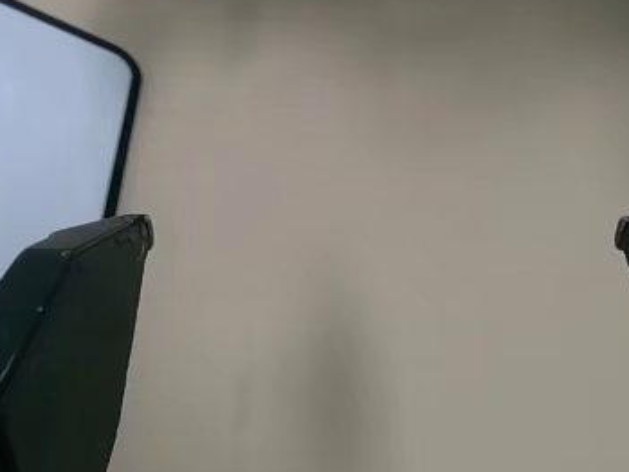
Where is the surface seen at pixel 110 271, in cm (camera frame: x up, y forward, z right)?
(-0.4, 8.8, -2.5)

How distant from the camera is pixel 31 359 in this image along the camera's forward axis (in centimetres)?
6.5

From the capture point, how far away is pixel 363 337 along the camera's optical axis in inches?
8.39

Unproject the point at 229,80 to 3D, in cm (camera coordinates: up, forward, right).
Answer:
(6.3, 28.6, -3.4)

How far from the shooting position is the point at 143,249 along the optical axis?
0.341 ft

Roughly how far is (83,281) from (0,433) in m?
0.021

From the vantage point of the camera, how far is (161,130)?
27.4cm

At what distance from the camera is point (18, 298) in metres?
0.070

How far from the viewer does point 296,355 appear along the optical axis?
21.2 cm

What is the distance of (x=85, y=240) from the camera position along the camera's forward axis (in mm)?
82

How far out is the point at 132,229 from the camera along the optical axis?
0.322ft

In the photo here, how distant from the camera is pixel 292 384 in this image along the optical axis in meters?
0.207

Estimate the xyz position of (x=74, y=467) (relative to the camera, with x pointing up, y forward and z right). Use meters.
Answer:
(-0.024, 0.075, -0.024)
